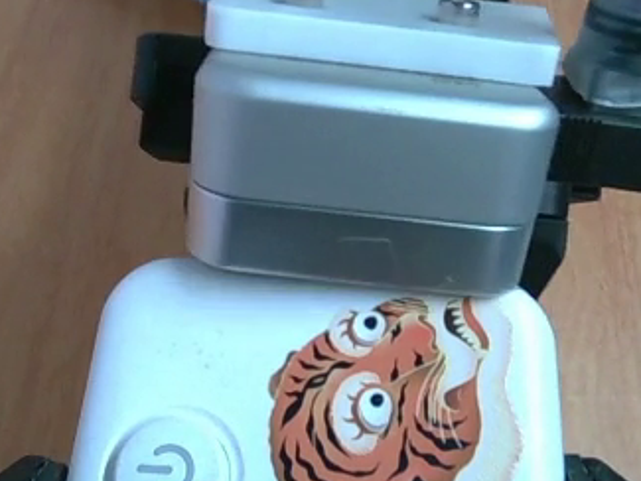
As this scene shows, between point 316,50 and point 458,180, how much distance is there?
0.02m

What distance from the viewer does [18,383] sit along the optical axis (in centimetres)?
25.2

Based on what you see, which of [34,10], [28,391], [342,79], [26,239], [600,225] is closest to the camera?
[342,79]

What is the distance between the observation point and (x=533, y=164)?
0.08 m

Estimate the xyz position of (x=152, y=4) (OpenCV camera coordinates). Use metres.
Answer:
(-0.078, -0.110, 0.355)

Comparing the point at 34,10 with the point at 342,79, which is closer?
the point at 342,79

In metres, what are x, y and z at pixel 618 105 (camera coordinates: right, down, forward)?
(0.036, -0.017, 0.095)

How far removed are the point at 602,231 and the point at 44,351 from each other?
0.702 ft

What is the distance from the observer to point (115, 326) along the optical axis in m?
0.09

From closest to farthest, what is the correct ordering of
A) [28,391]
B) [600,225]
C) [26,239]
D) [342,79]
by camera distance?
[342,79] < [28,391] < [26,239] < [600,225]

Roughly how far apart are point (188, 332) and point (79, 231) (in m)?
0.21

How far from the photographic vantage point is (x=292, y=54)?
86mm

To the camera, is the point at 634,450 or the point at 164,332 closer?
the point at 164,332

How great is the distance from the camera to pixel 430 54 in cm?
8.4

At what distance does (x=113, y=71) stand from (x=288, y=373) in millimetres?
272

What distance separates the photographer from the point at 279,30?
0.09m

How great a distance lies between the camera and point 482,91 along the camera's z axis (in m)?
0.08

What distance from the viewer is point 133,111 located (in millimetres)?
320

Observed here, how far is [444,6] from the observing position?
0.10m

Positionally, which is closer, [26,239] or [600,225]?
[26,239]

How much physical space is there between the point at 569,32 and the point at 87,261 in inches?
9.69

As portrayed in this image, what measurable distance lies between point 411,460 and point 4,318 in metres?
0.21

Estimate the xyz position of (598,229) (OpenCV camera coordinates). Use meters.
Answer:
(0.110, -0.004, 0.307)
